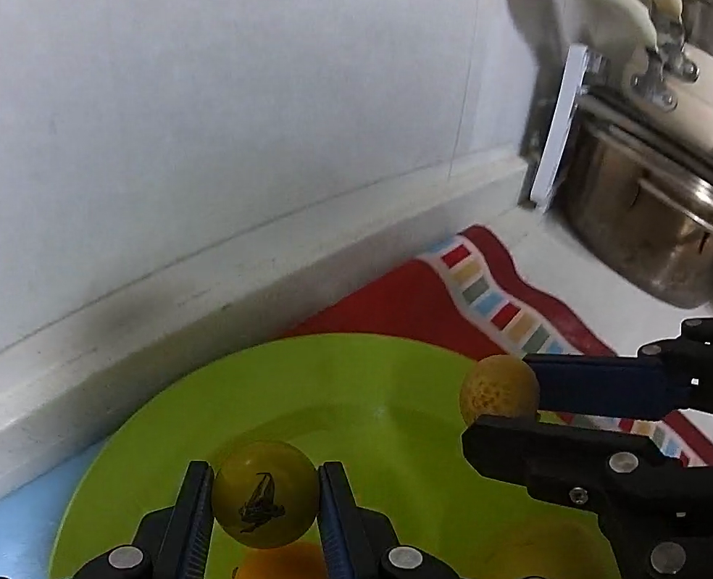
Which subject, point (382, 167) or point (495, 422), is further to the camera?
point (382, 167)

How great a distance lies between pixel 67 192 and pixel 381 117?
0.156m

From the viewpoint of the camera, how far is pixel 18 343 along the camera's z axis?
0.122m

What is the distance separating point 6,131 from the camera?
91 mm

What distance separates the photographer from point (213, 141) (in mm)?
152

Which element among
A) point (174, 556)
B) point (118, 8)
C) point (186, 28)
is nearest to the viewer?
point (174, 556)

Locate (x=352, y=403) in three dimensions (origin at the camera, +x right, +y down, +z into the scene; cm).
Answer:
(-0.1, 4.7, 18.3)

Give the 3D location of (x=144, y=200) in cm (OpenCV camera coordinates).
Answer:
(-7.2, -3.3, 14.1)

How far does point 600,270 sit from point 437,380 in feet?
0.791

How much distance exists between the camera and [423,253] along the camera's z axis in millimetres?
272

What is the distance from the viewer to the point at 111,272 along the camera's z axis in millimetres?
143

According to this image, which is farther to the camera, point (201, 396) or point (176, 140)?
point (201, 396)

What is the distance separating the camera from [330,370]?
0.621ft

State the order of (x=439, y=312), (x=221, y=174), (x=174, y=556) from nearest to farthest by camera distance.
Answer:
1. (x=174, y=556)
2. (x=221, y=174)
3. (x=439, y=312)

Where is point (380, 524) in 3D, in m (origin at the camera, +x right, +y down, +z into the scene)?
(0.007, 0.049, 0.085)

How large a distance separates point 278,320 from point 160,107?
11.2cm

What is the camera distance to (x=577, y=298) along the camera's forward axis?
0.304m

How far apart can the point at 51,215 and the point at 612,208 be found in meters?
0.383

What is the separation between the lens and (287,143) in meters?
0.181

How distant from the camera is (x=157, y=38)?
0.375ft

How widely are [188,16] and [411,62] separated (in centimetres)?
13.0

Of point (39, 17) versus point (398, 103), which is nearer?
point (39, 17)

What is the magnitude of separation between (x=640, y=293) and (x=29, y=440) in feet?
1.403
